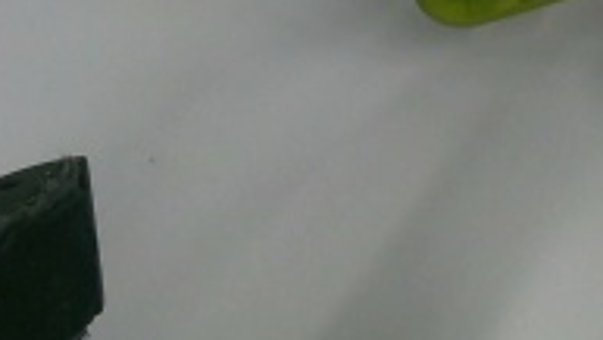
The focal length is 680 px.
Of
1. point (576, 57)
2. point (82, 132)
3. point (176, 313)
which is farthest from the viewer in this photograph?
point (576, 57)

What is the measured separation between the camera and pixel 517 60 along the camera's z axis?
9.01 inches

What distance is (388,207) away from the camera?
0.201 metres

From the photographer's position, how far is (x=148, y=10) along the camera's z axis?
229 millimetres

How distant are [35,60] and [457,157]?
0.135 metres

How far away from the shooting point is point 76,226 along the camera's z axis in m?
0.084

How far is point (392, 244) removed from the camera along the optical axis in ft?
0.644

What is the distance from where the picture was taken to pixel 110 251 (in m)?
0.192

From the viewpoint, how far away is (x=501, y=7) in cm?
19.0

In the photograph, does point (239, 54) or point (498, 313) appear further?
point (239, 54)

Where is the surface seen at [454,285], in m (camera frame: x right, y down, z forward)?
(0.044, 0.033, 0.192)

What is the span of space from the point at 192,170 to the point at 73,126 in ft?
0.124

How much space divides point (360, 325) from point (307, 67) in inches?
3.37

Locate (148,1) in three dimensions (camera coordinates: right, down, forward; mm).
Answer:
(-51, -57, 231)

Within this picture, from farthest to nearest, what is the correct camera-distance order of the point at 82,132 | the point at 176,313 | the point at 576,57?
the point at 576,57, the point at 82,132, the point at 176,313

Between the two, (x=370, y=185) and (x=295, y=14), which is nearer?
(x=370, y=185)

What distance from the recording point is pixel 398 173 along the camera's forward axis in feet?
0.679

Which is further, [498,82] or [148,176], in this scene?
[498,82]

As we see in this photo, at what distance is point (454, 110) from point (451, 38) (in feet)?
0.097

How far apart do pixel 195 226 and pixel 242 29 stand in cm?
7.1

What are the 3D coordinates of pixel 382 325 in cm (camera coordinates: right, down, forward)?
(2.3, 4.2, 18.6)

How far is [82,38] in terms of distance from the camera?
0.222 meters
